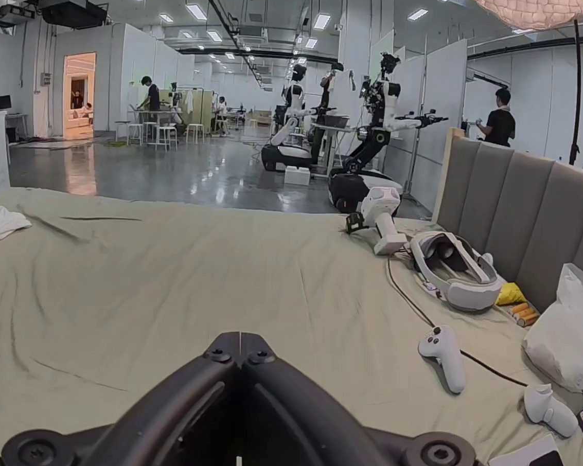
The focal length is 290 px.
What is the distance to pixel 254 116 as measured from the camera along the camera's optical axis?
6254 millimetres

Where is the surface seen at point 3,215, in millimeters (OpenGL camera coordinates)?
(-836, 30, -567)

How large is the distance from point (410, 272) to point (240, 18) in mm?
7803

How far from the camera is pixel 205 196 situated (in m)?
2.75

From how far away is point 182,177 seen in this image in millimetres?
3333

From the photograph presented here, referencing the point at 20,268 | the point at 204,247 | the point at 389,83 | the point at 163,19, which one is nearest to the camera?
the point at 20,268

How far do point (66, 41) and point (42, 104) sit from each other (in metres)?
1.74

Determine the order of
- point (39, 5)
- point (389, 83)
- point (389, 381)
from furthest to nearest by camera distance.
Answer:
1. point (39, 5)
2. point (389, 83)
3. point (389, 381)

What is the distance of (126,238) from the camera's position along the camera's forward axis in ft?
2.21

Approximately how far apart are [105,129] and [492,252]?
7.43m

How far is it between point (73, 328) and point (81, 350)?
5.6 centimetres

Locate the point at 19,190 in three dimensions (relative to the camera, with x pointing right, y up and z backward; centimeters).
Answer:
(-116.1, 16.3, -87.4)

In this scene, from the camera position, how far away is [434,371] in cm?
41.7

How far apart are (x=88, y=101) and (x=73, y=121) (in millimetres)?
658

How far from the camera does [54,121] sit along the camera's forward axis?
5.20 m

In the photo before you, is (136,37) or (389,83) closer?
(389,83)

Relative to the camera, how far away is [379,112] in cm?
245.6

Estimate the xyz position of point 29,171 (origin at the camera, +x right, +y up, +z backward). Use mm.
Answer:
(-3671, 808, -2907)

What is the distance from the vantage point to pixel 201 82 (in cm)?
604.2

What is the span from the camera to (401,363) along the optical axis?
43.1 centimetres

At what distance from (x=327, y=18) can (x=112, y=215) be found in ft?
22.48

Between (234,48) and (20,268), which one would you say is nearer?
(20,268)
